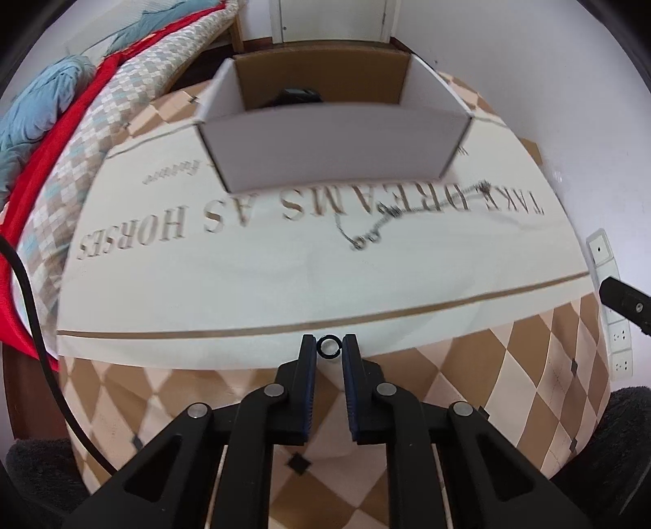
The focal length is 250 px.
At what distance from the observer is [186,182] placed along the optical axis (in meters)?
0.182

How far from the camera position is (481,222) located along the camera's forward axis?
172 mm

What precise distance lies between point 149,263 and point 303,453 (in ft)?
0.555

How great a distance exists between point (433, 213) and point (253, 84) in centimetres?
20.5

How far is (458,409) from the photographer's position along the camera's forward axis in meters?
0.064

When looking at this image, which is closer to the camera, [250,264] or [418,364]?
[418,364]

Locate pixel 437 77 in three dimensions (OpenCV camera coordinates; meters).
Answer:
(0.090, -0.162, 0.141)

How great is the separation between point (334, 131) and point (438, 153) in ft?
0.265

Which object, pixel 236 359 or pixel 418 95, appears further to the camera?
pixel 418 95

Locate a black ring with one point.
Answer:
(328, 346)

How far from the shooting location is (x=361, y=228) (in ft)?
0.546

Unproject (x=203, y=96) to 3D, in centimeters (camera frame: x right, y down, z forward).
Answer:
(-16.3, -23.7, 23.7)

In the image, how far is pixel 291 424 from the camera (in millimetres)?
67

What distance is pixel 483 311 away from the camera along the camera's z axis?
14.7 centimetres

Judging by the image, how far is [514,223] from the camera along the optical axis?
0.573 ft

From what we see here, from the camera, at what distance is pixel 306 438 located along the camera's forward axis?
0.066 meters

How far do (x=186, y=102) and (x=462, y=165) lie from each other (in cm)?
34.5
